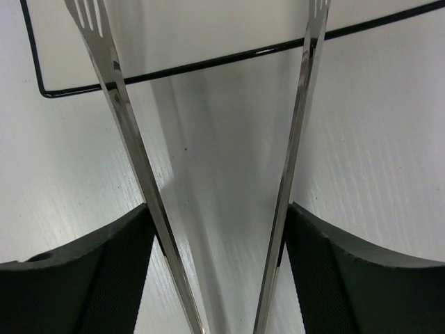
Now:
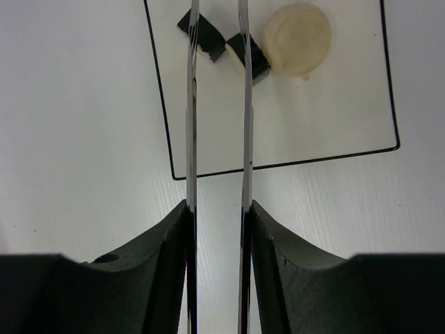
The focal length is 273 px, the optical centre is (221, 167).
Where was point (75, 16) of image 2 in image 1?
out of view
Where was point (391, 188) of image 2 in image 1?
out of view
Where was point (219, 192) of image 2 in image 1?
[153, 127]
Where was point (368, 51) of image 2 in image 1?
out of view
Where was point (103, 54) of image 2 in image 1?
out of view
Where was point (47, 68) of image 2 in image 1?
out of view
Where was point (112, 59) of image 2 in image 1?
out of view
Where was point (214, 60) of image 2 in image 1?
out of view
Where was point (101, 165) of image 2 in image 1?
out of view
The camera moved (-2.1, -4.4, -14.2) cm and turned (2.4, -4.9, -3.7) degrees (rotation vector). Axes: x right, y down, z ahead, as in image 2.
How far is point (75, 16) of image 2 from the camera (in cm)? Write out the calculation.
In image 1: out of view, so can't triangulate
Estimated depth ≈ 29.6 cm
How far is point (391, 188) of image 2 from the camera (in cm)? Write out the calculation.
In image 1: out of view, so can't triangulate
Estimated depth ≈ 26.5 cm
